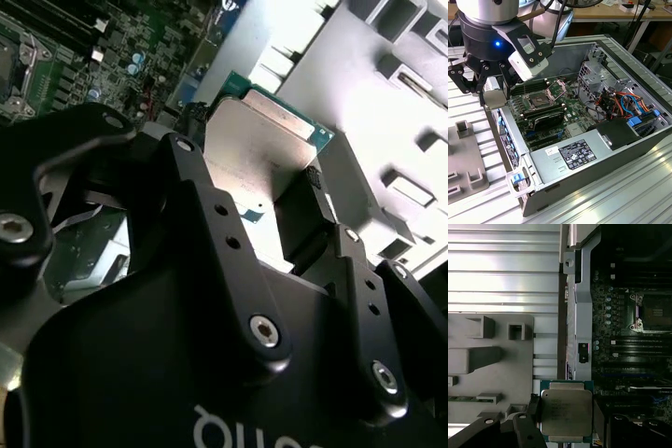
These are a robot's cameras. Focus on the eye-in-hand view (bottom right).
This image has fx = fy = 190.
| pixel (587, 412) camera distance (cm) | 14.9 |
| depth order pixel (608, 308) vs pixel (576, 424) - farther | pixel (608, 308) |
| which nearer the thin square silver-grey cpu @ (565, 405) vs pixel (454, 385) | thin square silver-grey cpu @ (565, 405) |
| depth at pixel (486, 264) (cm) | 35.5 |
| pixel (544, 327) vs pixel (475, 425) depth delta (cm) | 25.9 |
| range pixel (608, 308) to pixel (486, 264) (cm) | 24.6 |
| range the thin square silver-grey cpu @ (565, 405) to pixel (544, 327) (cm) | 21.8 |
